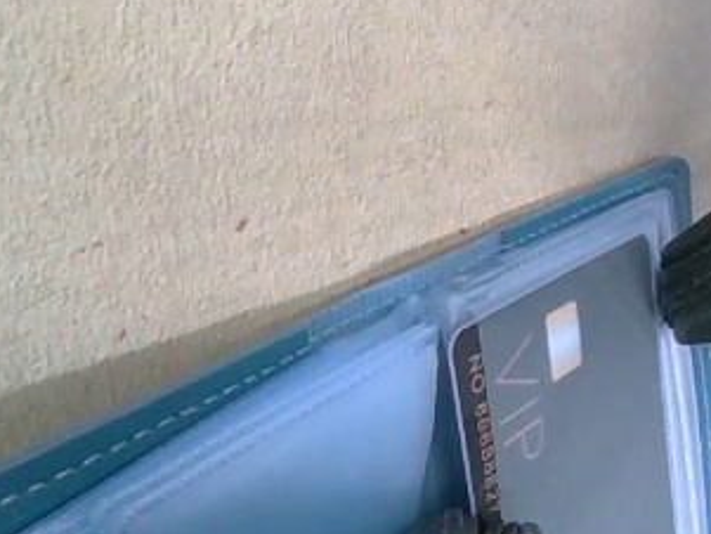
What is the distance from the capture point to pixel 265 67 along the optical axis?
0.418ft

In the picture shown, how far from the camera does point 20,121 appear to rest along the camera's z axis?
0.353 ft

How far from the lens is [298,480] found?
0.12 metres

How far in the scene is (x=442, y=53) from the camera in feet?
0.49

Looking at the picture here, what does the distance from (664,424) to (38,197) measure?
12.0 cm

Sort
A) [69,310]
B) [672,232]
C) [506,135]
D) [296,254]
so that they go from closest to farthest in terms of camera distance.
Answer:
1. [69,310]
2. [296,254]
3. [506,135]
4. [672,232]

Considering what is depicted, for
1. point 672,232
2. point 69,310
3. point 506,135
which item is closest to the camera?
point 69,310

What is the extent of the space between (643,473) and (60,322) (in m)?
0.11

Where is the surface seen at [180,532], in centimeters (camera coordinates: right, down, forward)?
(-1.9, 2.9, 11.3)

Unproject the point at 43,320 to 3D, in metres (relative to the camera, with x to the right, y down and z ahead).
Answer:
(-0.031, 0.006, 0.110)

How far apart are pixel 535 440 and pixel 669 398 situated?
0.04m

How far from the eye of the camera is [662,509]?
0.18 metres

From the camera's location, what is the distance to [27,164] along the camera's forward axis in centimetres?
10.8

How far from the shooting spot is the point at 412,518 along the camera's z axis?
5.45 inches

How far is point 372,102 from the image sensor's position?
13.9cm

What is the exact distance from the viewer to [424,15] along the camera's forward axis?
0.478 ft

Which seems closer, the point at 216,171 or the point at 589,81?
the point at 216,171

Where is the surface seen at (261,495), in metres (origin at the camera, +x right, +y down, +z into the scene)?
(-0.011, 0.027, 0.121)

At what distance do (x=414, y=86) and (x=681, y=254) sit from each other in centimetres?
5.7

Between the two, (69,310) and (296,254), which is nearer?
(69,310)

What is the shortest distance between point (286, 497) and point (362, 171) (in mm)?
44

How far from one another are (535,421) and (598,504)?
1.02 inches

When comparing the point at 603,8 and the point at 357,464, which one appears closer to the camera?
the point at 357,464
